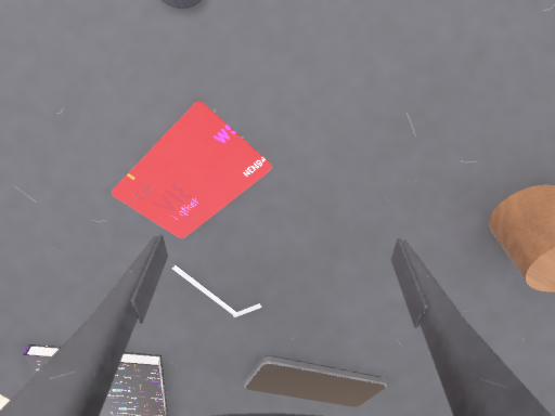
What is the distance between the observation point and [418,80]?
159 millimetres

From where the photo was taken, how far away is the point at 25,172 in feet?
0.637

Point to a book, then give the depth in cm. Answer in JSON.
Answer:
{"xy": [128, 385], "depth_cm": 35.7}

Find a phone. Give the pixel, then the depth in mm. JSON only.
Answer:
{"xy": [313, 381], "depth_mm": 355}

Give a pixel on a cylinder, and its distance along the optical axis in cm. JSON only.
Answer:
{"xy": [529, 234], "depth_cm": 18.4}

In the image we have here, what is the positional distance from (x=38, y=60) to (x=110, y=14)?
0.043 meters

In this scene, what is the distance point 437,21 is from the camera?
0.143 meters

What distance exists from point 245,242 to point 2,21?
0.544ft

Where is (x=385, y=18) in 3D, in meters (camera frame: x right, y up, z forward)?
(0.046, 0.080, 0.142)

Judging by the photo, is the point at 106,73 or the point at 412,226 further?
the point at 412,226

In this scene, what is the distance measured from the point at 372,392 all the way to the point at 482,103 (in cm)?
33.1

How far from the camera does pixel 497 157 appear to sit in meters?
0.186

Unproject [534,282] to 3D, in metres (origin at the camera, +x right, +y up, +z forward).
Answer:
(0.145, -0.042, 0.189)

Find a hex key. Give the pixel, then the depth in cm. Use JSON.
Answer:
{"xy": [214, 296], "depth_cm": 26.7}

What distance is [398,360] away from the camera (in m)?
0.341

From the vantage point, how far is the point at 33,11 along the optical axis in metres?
0.141

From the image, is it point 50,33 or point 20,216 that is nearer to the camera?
point 50,33

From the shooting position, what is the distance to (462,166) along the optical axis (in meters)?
0.190

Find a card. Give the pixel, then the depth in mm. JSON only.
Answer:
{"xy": [191, 172], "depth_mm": 193}

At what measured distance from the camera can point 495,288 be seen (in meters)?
0.263

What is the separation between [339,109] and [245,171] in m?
0.062

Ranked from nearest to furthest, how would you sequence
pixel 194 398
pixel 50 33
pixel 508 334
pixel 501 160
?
pixel 50 33 < pixel 501 160 < pixel 508 334 < pixel 194 398
